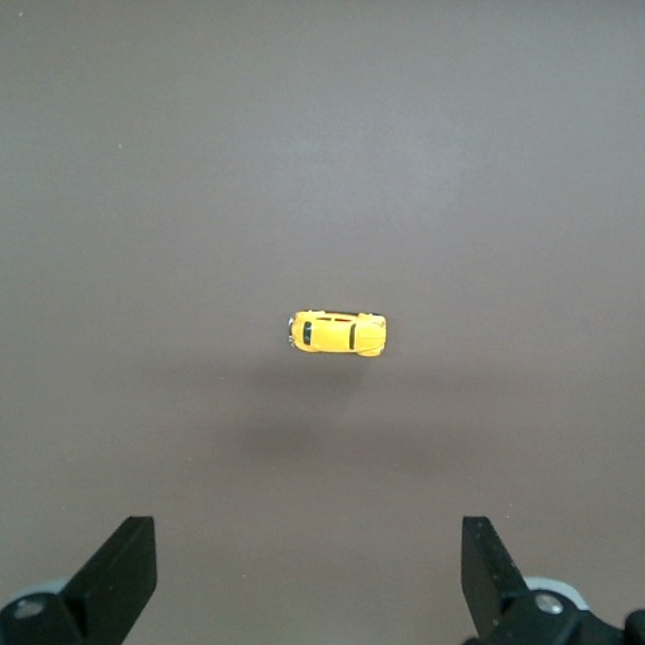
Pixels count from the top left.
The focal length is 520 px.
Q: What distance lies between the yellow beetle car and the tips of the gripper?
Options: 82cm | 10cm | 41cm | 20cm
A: 41cm
